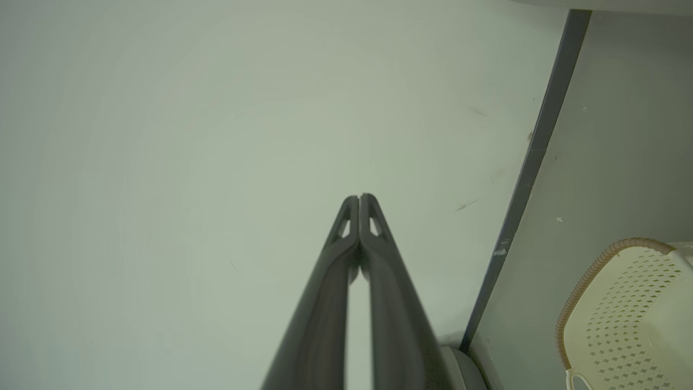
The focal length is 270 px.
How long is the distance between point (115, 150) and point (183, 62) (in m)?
0.206

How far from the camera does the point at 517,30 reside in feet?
1.538

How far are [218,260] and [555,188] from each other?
759 mm

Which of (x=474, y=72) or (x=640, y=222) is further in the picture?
(x=474, y=72)

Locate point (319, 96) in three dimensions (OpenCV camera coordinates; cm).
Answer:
(-4.9, -17.3, 47.8)

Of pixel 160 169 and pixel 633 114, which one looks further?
pixel 160 169

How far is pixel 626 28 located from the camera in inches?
14.47

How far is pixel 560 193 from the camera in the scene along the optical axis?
0.538 meters

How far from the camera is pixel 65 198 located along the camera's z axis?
1.619ft

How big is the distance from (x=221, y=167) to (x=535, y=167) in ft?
2.200

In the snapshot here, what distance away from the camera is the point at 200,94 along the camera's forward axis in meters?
0.442

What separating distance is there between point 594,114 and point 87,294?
1.125m

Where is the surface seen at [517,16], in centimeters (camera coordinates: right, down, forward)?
(29.9, -30.9, 45.5)

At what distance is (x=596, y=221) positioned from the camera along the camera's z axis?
0.465 meters

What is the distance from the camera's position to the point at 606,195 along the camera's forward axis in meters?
0.442

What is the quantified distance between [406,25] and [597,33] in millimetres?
311

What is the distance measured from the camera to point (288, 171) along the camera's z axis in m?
0.537

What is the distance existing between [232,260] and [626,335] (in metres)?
0.759

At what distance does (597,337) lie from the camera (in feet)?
1.373

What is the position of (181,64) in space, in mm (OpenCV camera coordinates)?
(-263, -204, 418)
